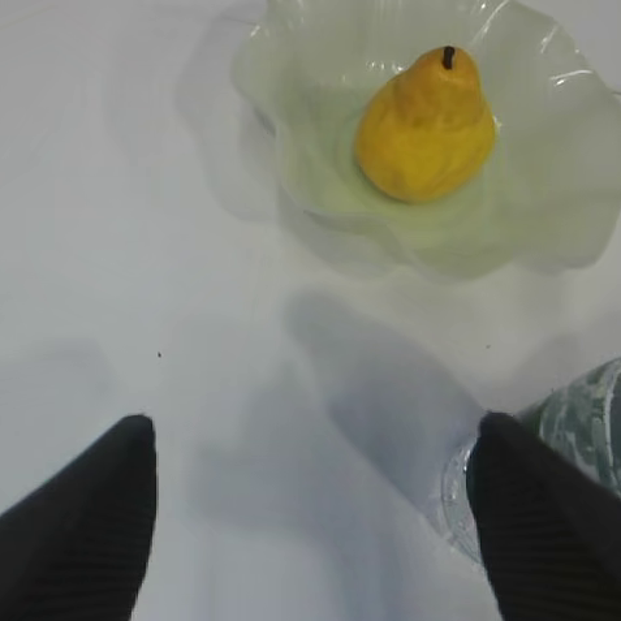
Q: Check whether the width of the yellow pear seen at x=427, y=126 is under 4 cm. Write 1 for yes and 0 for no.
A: 0
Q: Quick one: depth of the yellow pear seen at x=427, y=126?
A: Around 31.4 cm.
